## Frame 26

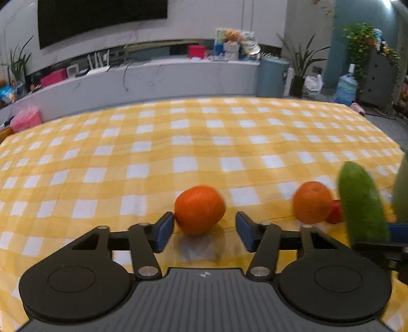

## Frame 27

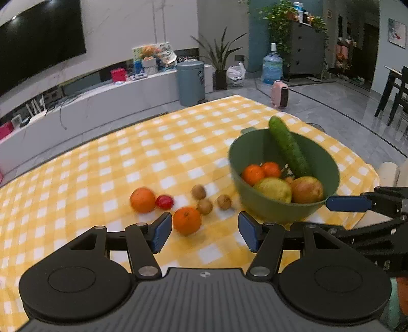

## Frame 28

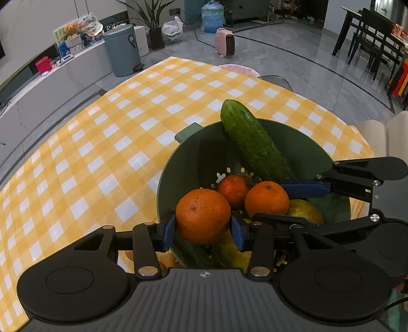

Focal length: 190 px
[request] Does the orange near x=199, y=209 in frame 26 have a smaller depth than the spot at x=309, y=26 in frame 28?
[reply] Yep
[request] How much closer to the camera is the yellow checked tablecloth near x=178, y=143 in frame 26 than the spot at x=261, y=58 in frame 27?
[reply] 205 cm
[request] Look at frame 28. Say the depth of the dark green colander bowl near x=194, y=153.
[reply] 22 cm
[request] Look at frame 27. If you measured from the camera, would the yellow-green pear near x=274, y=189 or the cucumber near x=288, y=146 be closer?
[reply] The yellow-green pear
